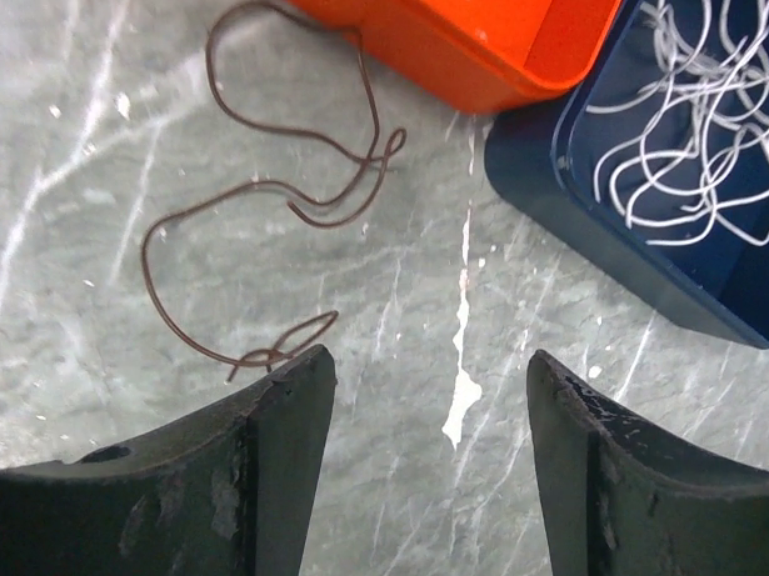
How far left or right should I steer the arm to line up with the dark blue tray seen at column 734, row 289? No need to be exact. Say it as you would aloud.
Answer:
Right by seventeen centimetres.
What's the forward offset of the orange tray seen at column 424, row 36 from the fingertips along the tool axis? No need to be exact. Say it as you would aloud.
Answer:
Ten centimetres.
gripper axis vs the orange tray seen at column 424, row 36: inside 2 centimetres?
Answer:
Nope.
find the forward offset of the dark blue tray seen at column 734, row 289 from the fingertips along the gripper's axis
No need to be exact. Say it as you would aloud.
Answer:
Twelve centimetres.
